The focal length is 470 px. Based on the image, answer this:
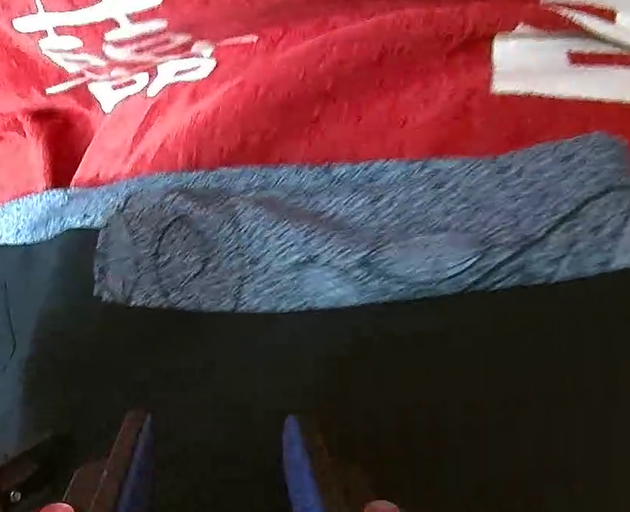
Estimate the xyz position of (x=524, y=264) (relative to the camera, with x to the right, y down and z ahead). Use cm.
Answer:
(7.9, 0.1, 16.5)

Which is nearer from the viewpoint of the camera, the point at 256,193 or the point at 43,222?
the point at 256,193

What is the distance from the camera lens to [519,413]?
150 millimetres

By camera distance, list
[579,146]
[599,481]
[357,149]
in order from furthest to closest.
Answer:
[357,149] > [579,146] > [599,481]

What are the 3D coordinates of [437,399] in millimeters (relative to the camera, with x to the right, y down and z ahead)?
(45, 49, 159)

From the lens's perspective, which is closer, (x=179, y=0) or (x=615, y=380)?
(x=615, y=380)

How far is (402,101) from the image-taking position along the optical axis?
8.99 inches

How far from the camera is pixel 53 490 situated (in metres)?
0.15

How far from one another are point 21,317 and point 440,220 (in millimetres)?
259

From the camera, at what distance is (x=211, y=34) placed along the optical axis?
0.921 ft

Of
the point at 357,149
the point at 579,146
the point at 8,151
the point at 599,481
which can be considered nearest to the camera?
the point at 599,481

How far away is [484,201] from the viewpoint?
0.587 ft

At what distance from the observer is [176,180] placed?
23.6 cm

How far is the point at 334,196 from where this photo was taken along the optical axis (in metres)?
0.20

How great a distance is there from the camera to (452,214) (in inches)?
7.13

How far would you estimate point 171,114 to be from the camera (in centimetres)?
30.1

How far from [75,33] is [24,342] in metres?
0.22

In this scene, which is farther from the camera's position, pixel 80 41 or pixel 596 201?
pixel 80 41

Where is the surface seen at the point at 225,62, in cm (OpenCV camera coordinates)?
(-5.7, -13.7, 30.8)

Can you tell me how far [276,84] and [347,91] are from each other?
0.126 ft

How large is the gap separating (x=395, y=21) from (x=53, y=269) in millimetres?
243

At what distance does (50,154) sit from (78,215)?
14.5cm

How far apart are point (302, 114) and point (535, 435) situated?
18.5cm
